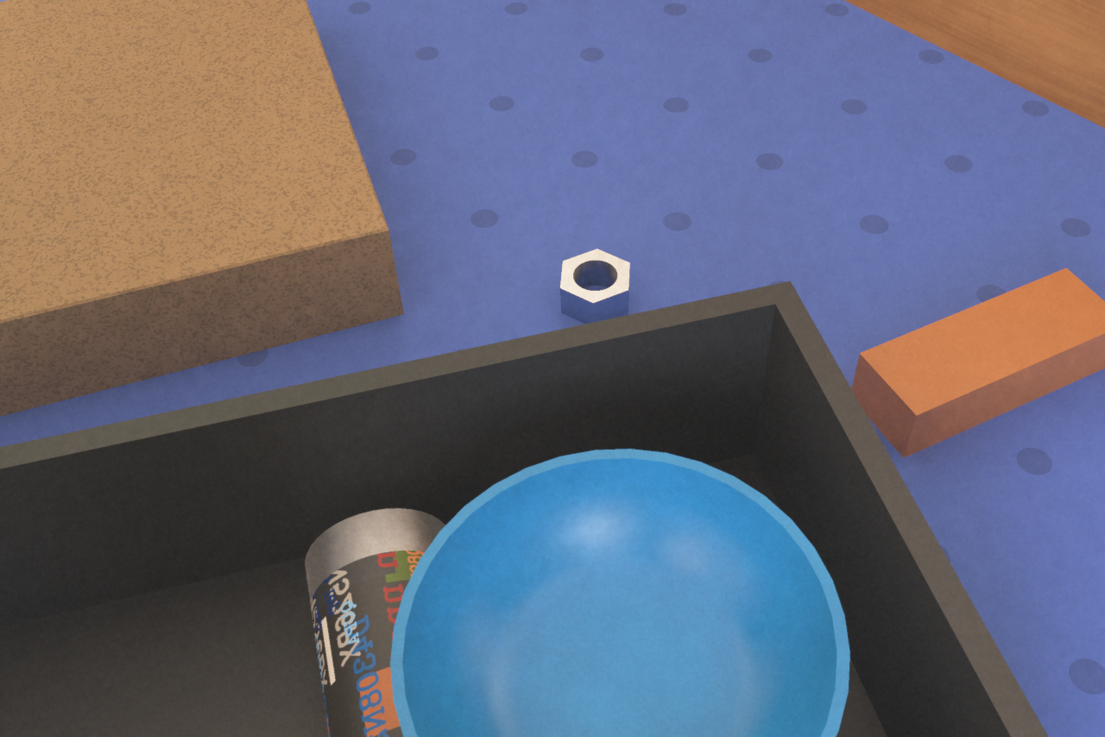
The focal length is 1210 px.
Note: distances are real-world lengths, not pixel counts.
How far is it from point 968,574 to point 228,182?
29.5 centimetres

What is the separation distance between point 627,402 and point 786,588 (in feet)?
0.28

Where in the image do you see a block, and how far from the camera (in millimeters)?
[981, 362], 410 millimeters

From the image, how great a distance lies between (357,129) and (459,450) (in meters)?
0.23

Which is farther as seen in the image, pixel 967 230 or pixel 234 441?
pixel 967 230

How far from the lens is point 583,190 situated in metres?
0.51

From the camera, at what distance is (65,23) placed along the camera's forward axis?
0.53 m

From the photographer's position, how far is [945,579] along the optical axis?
0.965ft

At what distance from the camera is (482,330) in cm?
45.9

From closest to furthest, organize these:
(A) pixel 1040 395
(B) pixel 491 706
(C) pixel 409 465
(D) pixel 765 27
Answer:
(B) pixel 491 706 → (C) pixel 409 465 → (A) pixel 1040 395 → (D) pixel 765 27

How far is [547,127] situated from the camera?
543 mm

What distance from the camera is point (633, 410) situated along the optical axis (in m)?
0.38

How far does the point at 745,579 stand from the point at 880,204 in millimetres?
232

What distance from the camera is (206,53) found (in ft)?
1.68

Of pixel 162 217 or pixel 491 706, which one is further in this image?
pixel 162 217

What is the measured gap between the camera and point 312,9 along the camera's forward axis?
0.61m

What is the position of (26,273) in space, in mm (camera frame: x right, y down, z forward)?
(-184, -33, 424)

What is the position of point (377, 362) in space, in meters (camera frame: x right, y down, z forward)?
(-0.065, -0.002, 0.451)
